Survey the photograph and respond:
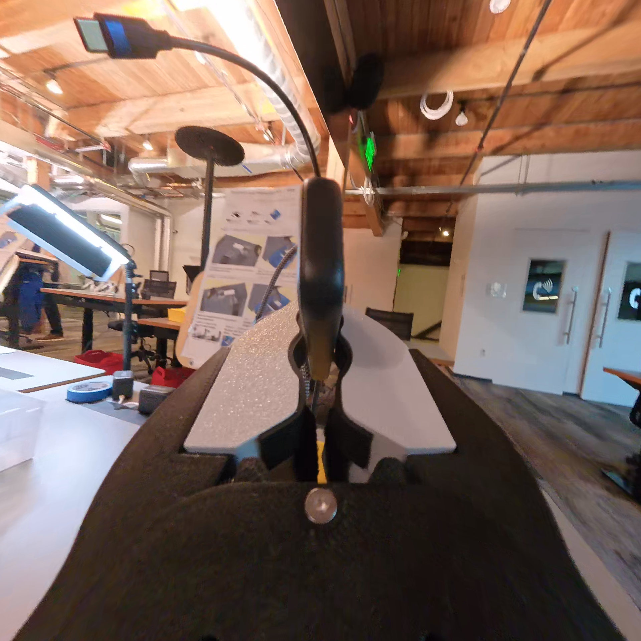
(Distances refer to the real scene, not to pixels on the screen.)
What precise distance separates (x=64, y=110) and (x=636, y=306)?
8.470 meters

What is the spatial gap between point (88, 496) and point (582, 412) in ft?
15.039

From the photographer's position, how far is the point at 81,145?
410.6cm

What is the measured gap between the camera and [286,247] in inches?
23.53

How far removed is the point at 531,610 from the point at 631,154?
5.831 m

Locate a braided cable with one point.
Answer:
(271,283)

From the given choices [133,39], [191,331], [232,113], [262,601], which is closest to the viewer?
[262,601]

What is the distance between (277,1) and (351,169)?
2.463 metres

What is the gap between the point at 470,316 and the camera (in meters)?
4.244

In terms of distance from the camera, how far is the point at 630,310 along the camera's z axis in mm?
3667

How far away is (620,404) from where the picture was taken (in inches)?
145.83

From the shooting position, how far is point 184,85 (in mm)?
3245

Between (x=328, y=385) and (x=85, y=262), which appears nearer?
(x=85, y=262)

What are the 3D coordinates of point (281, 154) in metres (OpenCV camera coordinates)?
(-0.469, -2.006, 3.241)

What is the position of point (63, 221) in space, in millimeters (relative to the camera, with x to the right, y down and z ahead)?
(-707, -273, 741)

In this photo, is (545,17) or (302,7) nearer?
(302,7)

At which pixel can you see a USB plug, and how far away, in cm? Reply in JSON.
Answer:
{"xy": [114, 34], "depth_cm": 67.3}

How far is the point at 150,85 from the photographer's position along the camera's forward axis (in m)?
3.296

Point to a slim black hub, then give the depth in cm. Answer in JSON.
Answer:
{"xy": [321, 256], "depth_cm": 6.6}

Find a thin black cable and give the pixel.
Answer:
(280, 93)

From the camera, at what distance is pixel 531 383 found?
13.228 ft
